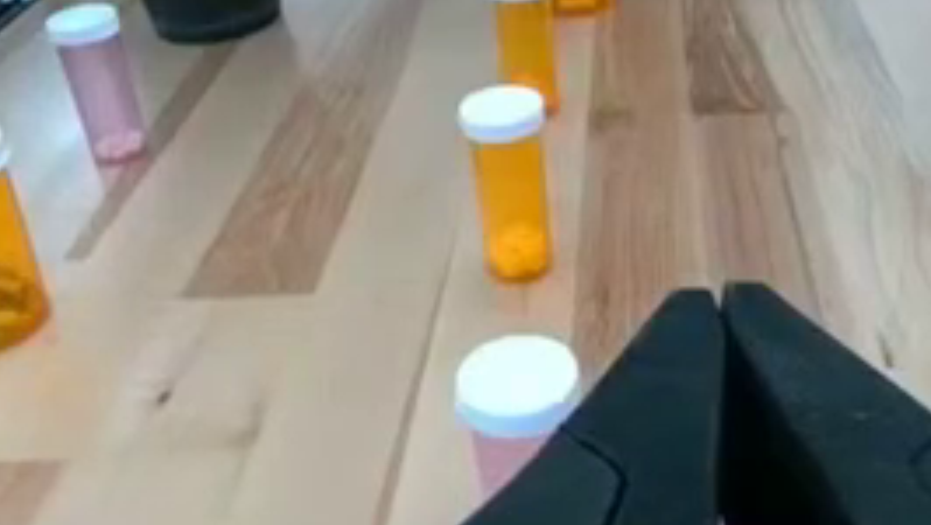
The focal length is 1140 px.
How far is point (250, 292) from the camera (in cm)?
38.2
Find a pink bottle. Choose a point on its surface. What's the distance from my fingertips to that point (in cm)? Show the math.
Where the fingertips would meet: pixel (724, 337), depth ≈ 10.9 cm
Pink bottle: pixel (85, 26), depth ≈ 43.8 cm
Forward = object depth - fingertip depth = 43.8 - 10.9 = 32.9 cm
Right of the fingertips ≈ -21.6 cm
Down from the fingertips ≈ -6.4 cm
Straight-line distance = √(forward² + right² + down²) = √(32.9² + (-21.6)² + (-6.4)²) = 39.9 cm
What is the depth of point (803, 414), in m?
0.076
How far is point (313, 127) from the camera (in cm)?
48.6
